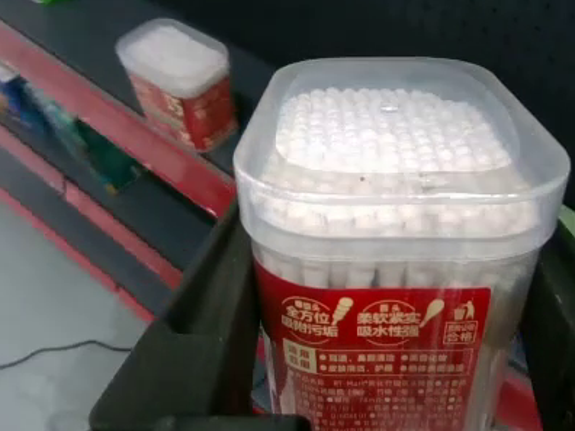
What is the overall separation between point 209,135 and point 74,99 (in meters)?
0.203

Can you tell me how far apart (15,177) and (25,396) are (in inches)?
23.50

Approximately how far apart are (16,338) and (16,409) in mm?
189

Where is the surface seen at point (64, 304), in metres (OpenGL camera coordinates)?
(-0.610, -0.244, -1.400)

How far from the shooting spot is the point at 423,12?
0.513 metres

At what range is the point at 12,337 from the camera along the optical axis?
1.373 m

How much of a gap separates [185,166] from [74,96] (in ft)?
0.597

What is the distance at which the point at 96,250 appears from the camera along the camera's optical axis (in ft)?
4.231

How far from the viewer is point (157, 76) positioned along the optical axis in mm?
401

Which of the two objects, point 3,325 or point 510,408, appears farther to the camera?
point 3,325

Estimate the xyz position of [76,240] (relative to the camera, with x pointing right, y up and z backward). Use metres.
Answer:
(-0.545, -0.064, -1.316)

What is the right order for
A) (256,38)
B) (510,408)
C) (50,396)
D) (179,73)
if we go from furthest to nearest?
(50,396) → (256,38) → (179,73) → (510,408)

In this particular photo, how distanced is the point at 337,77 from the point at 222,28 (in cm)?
48.5

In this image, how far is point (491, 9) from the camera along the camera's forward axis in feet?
1.515

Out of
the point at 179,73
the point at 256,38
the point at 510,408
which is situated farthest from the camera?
the point at 256,38

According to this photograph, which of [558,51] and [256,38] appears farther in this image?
[256,38]

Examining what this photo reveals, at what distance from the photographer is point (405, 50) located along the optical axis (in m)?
0.531

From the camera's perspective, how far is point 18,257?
150.3 centimetres

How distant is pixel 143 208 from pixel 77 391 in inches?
24.81

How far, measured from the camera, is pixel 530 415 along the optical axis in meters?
0.312

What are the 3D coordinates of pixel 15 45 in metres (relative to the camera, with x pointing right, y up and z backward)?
(-0.316, 0.199, -0.596)

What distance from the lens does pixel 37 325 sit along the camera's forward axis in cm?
137.9

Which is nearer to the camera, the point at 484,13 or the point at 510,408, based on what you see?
the point at 510,408
